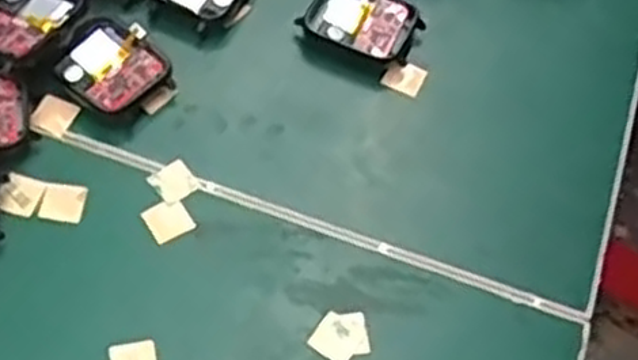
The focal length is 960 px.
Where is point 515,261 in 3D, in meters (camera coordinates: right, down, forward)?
(0.072, 0.030, 0.356)

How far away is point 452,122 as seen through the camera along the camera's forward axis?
39.1cm

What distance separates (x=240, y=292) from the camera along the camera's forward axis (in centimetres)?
33.7

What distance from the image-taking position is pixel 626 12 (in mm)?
424

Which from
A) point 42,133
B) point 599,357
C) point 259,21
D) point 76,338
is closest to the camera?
point 76,338

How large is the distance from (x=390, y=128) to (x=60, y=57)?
133mm

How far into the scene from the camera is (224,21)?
0.400m

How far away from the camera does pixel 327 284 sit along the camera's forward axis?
13.48 inches

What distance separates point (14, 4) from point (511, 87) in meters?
0.207

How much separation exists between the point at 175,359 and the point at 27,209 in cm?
8.0

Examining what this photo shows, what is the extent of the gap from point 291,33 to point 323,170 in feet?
0.230

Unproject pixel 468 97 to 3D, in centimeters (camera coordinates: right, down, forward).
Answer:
(6.3, -3.5, 40.1)

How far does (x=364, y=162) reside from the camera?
373mm

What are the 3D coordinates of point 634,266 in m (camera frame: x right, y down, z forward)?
(0.344, 0.095, 1.053)

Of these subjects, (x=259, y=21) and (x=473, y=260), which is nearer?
(x=473, y=260)

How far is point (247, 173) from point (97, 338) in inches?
3.34

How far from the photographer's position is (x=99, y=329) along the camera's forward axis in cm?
32.9

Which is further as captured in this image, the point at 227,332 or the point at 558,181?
the point at 558,181

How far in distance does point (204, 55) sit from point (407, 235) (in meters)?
0.113

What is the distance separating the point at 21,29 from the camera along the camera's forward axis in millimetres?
368

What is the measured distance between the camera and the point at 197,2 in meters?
0.397

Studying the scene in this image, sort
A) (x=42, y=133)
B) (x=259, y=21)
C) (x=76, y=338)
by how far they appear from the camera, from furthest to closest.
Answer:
(x=259, y=21) > (x=42, y=133) > (x=76, y=338)
